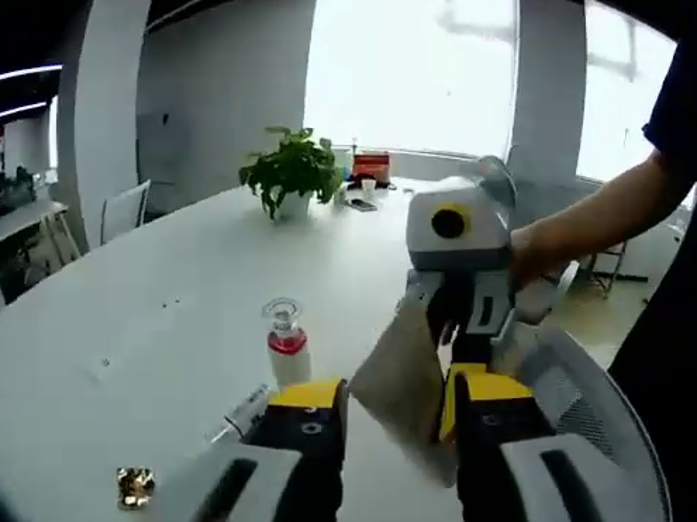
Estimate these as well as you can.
How far back from the lens is point [275, 99] (metres)? Return JSON. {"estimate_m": 2.38}
At what distance from the camera does point [570, 103] appear (metres)? Return JSON. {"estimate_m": 1.69}
How far back from the lens is point [171, 200] (metres)? Return JSON. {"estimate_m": 3.07}
Estimate the camera's range to point [220, 10]. [metres] Return JSON. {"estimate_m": 2.07}
Tell me the distance from the viewpoint to point [438, 106]. [metres] Return JSON. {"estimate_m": 2.12}
